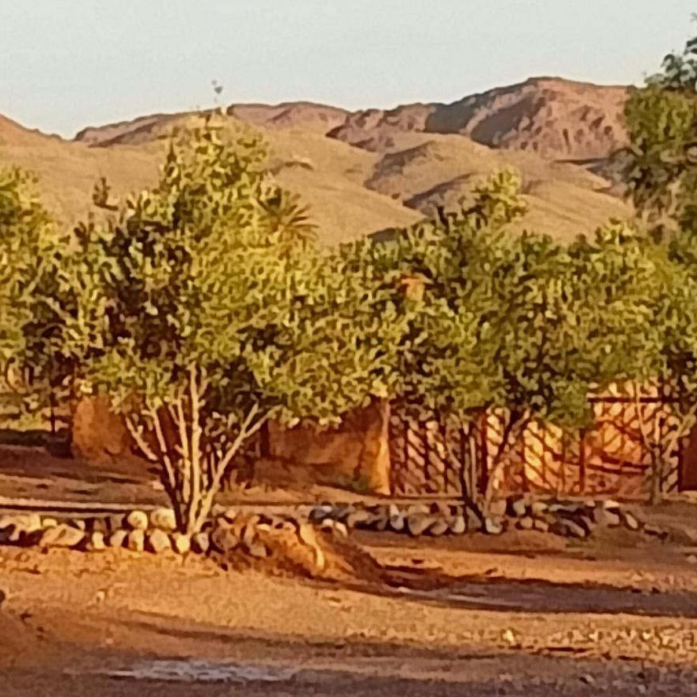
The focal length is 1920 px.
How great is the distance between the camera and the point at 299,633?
1784cm

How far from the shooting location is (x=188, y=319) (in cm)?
2144

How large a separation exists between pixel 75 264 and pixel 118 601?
4593mm

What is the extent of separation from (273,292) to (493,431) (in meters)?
13.1

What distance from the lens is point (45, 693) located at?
1349 cm

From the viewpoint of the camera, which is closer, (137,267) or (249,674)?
(249,674)

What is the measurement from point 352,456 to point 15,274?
34.5 feet

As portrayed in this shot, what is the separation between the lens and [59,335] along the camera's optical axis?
2216 centimetres

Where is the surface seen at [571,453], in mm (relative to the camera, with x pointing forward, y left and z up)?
(36593, -4247, -1989)

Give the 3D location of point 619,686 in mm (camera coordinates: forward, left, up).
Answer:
(14086, -1986, -2475)

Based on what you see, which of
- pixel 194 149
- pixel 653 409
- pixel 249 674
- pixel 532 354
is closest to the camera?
pixel 249 674

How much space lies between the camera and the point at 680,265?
31.0 meters

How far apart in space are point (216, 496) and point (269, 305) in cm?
987

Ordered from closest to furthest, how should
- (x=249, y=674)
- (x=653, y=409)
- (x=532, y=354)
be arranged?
(x=249, y=674), (x=532, y=354), (x=653, y=409)

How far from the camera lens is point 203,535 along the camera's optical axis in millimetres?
22845

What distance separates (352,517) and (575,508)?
3.60m

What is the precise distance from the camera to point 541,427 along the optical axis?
95.5 ft

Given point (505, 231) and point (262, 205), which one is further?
point (505, 231)

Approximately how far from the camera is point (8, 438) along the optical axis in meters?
42.0

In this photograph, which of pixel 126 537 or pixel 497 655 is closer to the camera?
pixel 497 655

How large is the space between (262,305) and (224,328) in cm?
54

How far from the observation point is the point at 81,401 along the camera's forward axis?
34.9 meters

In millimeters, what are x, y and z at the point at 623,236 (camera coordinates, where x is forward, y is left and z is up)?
(30967, -4430, 1810)
